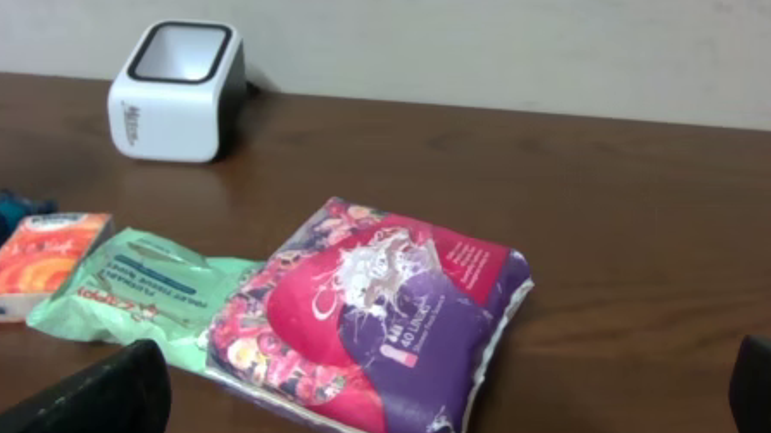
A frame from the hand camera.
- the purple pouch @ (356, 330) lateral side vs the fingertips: left
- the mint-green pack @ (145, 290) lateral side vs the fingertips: left
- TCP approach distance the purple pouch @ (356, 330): 12.5 cm
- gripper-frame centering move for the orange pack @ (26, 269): 22.8 cm left, 9.5 cm down
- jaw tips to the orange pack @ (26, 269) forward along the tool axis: 18.3 cm
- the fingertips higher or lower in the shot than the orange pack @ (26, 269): lower
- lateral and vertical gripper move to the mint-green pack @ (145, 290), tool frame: 15.9 cm left, 10.2 cm down
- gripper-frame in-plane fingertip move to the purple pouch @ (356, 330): 3.8 cm left, 8.8 cm down
